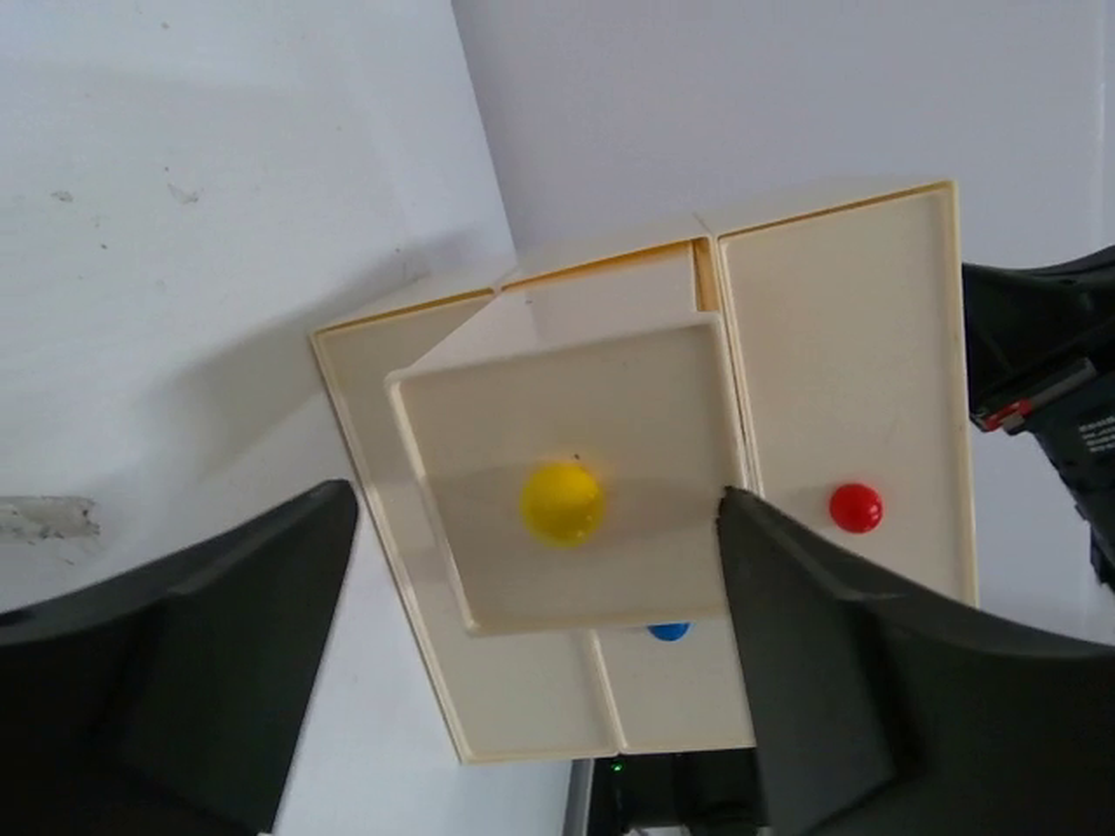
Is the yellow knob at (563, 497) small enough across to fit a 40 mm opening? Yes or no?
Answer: Yes.
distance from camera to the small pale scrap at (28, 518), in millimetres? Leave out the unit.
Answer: 148
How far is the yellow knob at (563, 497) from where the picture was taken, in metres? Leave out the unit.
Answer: 0.151
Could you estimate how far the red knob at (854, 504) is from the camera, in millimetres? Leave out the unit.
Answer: 259
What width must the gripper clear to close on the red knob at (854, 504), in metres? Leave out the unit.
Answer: 0.019
